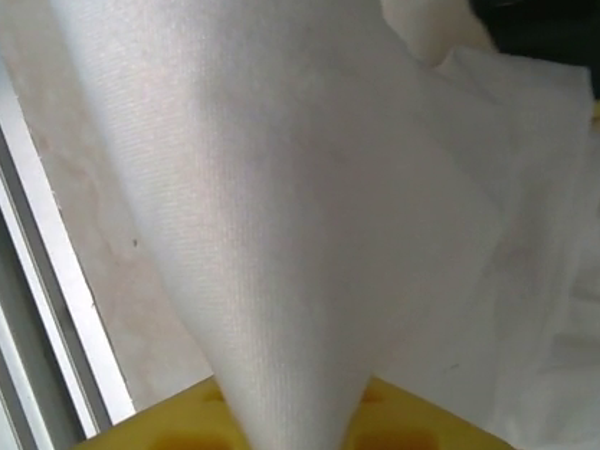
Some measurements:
Query: Looking at this photo, is the surface at (10,145) farther from the camera than the surface at (320,13)? Write 1 for yes and 0 for no.
Result: 1
Query: Looking at this photo, is the surface at (535,180) farther from the camera than the surface at (30,439)? Write 1 for yes and 0 for no.
Result: 0
Query: Looking at this photo, is the surface at (534,147) farther from the camera than the surface at (291,168)? Write 1 for yes and 0 for no.
Result: 1
Query: How far away from the viewer does the surface at (442,416) sit?
Result: About 76 millimetres.
Query: The surface at (10,145) and the surface at (442,416): distance?
Result: About 259 millimetres.
